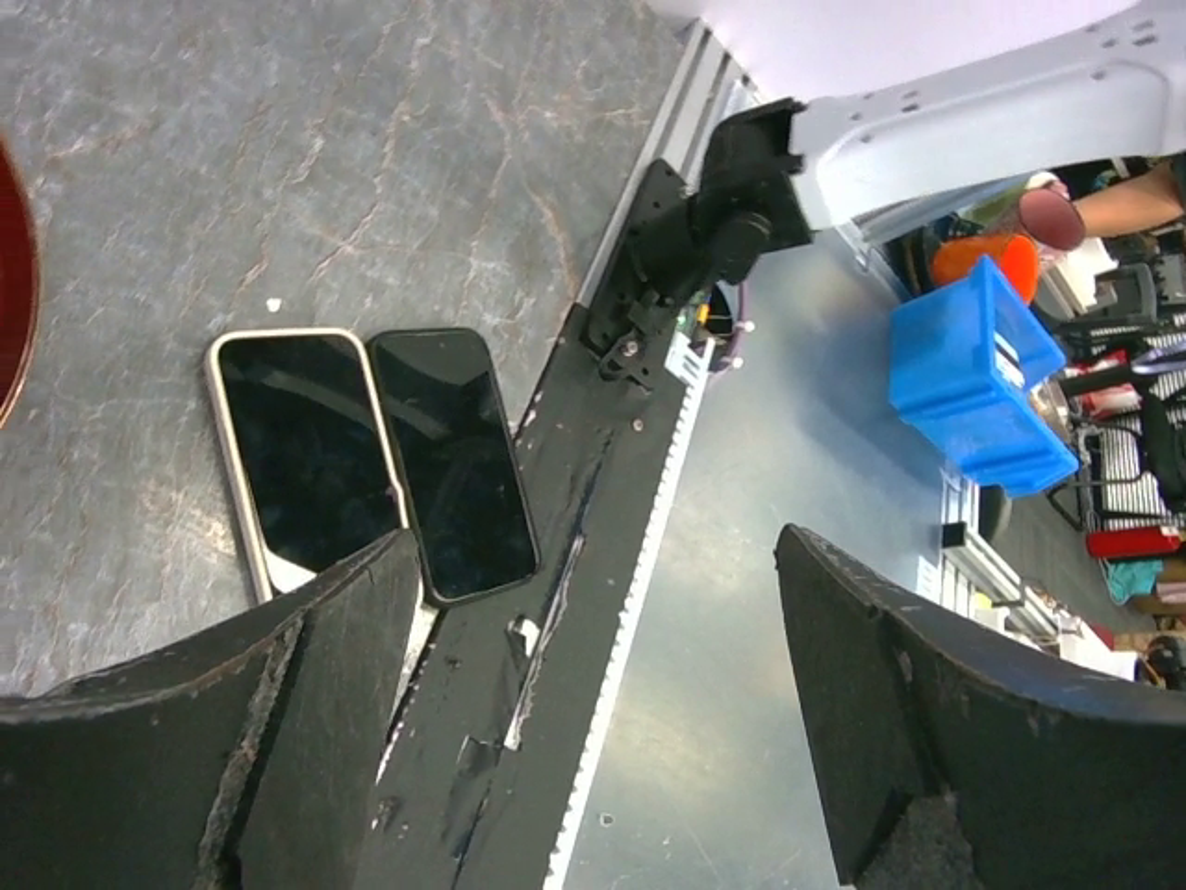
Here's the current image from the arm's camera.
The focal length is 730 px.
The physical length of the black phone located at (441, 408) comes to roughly 0.148 m.
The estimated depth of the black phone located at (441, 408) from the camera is 0.398 m.
